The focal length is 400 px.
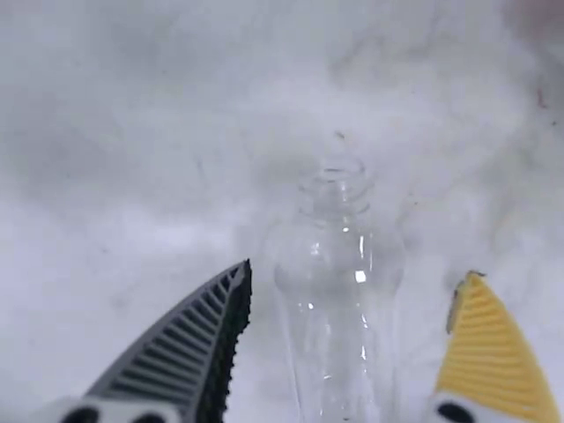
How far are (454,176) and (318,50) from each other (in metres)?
0.063

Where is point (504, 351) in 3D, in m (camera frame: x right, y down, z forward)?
(0.050, 0.032, 0.091)

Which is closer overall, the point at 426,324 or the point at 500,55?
the point at 500,55

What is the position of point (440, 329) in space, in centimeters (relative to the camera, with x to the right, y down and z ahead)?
(6.6, 4.9, 16.8)

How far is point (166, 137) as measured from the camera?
13.2 centimetres

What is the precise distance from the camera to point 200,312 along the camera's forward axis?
0.106 metres

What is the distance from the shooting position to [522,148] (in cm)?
13.3

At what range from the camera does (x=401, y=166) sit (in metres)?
0.136

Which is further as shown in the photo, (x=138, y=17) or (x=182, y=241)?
(x=182, y=241)

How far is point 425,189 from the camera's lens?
5.50 inches

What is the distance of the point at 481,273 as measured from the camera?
15.5 cm

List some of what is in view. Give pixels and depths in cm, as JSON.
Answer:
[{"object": "uncapped bottle", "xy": [339, 300], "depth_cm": 16.2}]

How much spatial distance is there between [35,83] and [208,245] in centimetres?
7.7

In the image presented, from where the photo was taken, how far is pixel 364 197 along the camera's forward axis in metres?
0.141

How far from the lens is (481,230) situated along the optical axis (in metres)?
0.147

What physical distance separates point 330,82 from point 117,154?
7.5 centimetres
